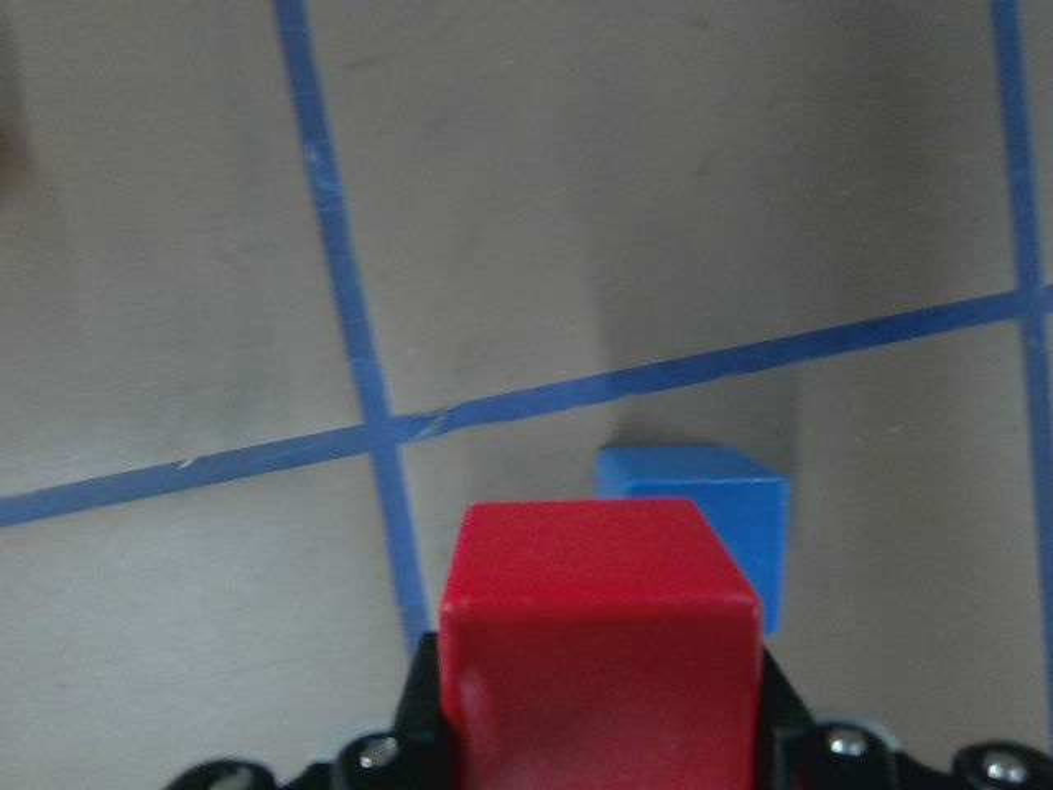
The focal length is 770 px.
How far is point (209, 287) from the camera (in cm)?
25.1
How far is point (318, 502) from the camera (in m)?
0.263
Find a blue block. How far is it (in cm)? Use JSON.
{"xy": [741, 494], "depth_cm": 21.8}
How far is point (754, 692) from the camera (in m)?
0.119
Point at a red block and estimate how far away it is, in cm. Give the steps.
Pixel: (601, 621)
Endpoints: (440, 644), (759, 644)
Apparent size = 759 − 440 = 319 px
Actual size ≈ 4.9 cm
Distance = focal length × actual size ÷ apparent size = 770 × 4.9 ÷ 319 = 11.8 cm
